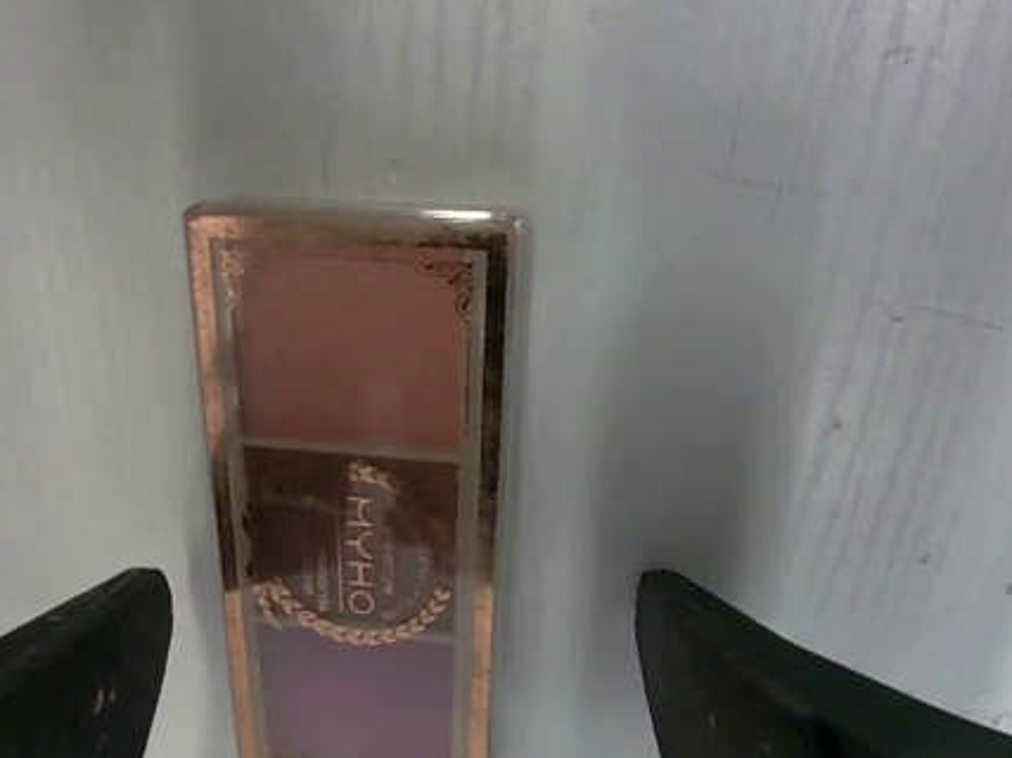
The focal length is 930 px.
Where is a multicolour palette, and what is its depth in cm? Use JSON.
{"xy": [351, 328], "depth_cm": 13.6}
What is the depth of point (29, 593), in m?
0.172
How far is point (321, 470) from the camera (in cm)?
14.6
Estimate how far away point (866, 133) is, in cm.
11.5
